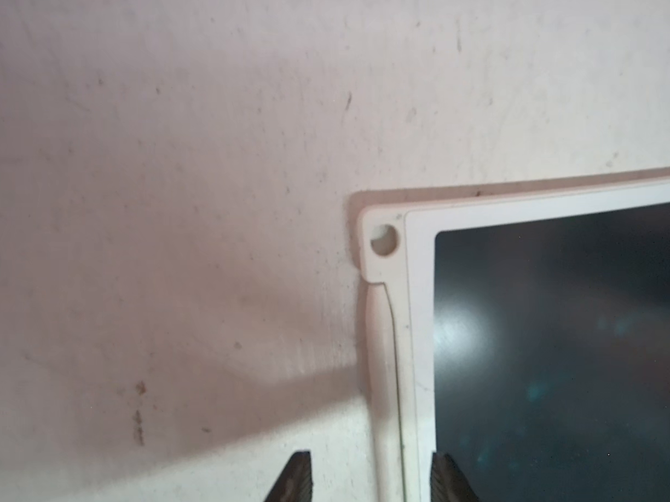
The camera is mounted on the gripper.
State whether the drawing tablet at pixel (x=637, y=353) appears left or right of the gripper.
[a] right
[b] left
[a]
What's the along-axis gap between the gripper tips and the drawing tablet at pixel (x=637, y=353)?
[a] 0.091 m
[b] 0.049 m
[b]
